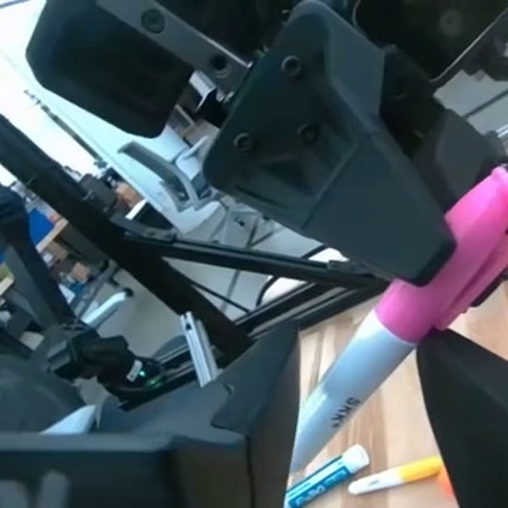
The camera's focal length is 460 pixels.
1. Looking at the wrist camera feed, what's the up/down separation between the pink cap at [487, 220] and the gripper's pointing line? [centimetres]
up 3.1
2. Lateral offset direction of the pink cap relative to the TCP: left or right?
right
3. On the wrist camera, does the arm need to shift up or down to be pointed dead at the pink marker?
up
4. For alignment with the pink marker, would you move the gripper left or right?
right
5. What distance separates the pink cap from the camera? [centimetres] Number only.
8.7
